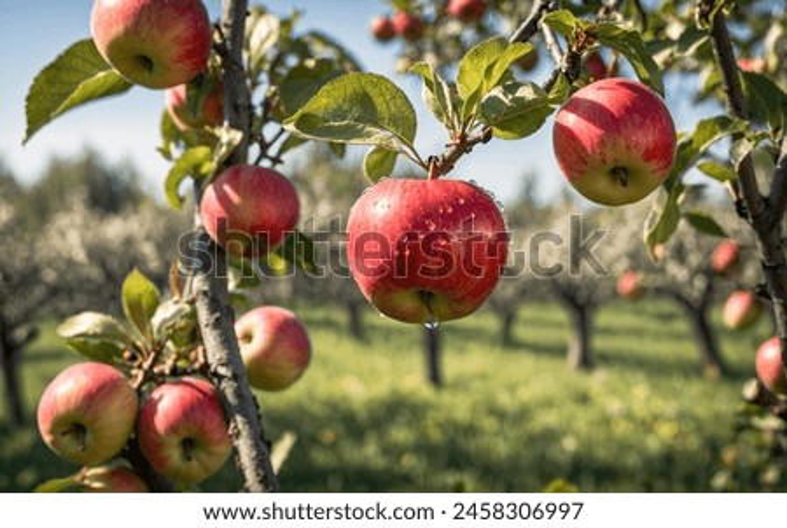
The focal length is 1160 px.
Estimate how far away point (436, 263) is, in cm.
53.8
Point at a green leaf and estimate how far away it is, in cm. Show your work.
Location: (357, 114)
Edges: (285, 119), (415, 116)
Size in the image = √((415 − 285)² + (119 − 116)²) = 130 px
Physical size ≈ 6.3 cm
Distance = focal length × physical size ÷ size in the image = 1160 × 6.3 ÷ 130 = 56.2 cm
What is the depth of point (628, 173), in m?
0.59
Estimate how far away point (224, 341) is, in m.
0.69
